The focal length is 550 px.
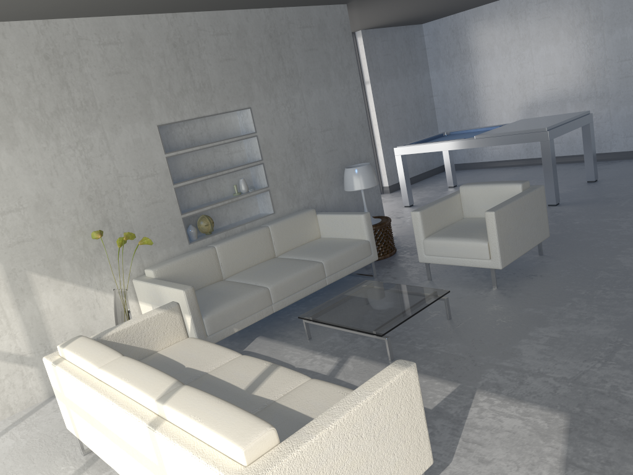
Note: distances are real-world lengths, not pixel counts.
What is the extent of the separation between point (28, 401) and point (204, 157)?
2347 millimetres

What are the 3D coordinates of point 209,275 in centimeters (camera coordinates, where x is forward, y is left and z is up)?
(440, 86, -31)

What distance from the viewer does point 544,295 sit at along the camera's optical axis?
149 inches

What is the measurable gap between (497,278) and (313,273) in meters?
1.44

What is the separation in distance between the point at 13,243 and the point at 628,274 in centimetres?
422

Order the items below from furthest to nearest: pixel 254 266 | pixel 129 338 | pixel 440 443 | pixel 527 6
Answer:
1. pixel 527 6
2. pixel 254 266
3. pixel 129 338
4. pixel 440 443

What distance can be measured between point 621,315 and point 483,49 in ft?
20.6

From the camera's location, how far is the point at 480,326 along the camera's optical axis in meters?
3.53

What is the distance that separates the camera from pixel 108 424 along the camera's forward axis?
235cm

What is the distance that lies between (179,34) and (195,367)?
2.80 meters

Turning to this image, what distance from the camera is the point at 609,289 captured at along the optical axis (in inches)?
144

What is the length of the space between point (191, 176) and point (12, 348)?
1929 mm

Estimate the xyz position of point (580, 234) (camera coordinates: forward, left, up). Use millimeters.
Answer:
(4870, -2347, 25)

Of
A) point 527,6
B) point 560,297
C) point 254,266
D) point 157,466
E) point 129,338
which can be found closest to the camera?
point 157,466

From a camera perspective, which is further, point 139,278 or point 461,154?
point 461,154

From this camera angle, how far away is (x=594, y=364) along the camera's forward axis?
2841mm

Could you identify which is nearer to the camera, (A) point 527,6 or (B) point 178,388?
(B) point 178,388

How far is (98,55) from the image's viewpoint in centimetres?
398

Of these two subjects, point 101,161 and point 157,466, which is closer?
point 157,466

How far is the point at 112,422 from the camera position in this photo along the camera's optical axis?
229 cm

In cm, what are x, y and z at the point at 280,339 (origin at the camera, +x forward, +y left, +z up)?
(400, 26, -74)

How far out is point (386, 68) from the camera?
8.57 metres

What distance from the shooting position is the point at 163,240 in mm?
4376
